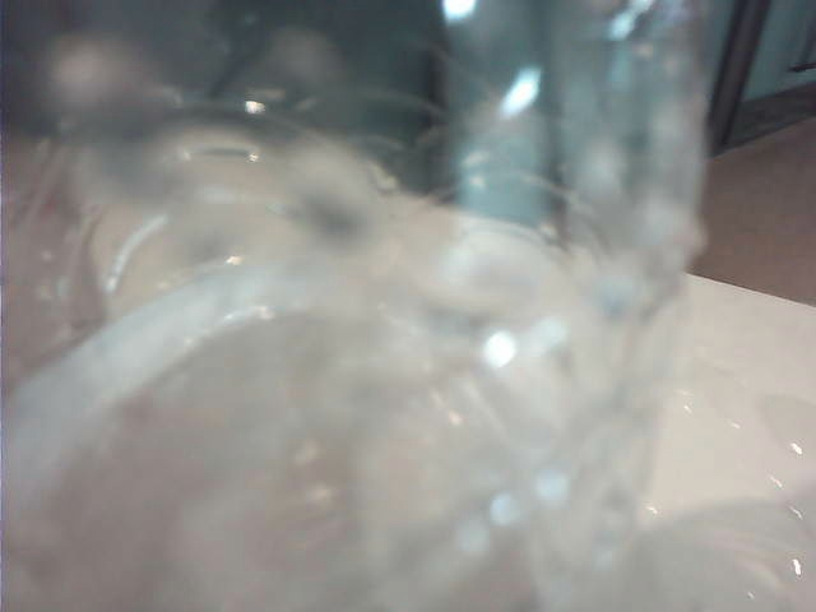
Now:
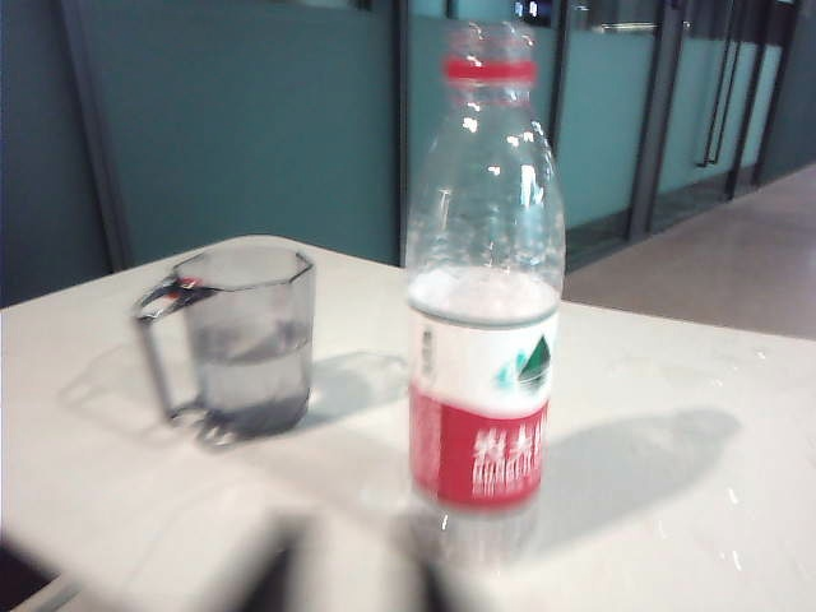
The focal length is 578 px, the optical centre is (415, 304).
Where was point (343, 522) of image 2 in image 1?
out of view
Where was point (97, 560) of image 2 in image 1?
out of view
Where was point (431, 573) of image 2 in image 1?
out of view
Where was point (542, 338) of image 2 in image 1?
out of view
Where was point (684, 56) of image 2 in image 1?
out of view
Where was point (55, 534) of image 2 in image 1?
out of view
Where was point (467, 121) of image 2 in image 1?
out of view
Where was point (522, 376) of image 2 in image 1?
out of view
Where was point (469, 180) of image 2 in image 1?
out of view
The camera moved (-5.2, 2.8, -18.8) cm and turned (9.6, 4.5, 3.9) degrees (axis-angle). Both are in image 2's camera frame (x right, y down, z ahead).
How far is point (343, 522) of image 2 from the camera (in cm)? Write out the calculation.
Match in image 1: out of view, so can't triangulate
Estimated depth ≈ 29.5 cm
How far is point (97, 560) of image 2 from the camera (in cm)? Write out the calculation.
Match in image 1: out of view, so can't triangulate
Estimated depth ≈ 27.3 cm
